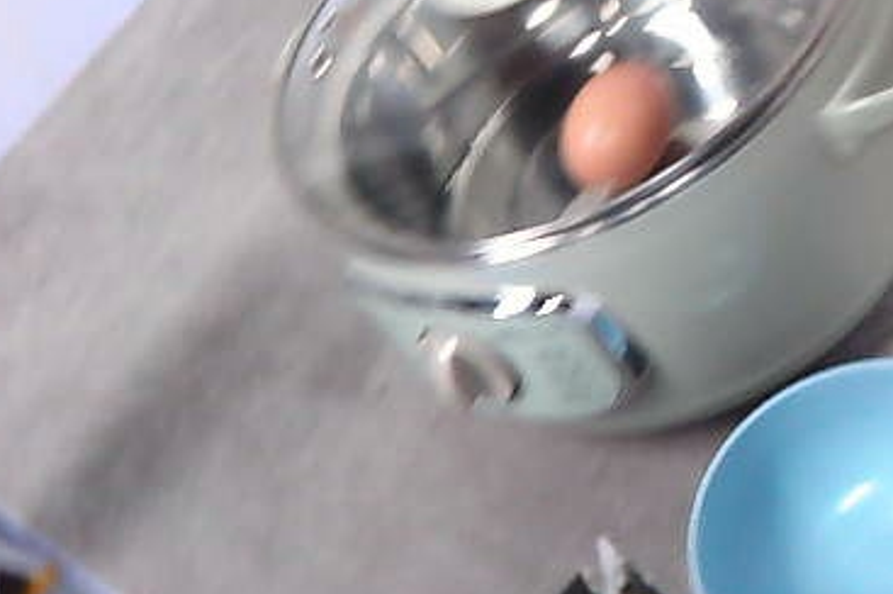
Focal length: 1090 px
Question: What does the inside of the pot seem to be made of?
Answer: Shiny metal

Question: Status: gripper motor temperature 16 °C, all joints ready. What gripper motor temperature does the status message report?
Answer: 16 °C

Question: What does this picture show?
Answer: A blurry view of a pale green electric pot with a brown egg in it, next to a blue bowl on a grey surface.

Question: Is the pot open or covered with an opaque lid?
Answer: Open, with the inside visible

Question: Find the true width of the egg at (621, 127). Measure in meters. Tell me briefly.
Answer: About 0.044m across.

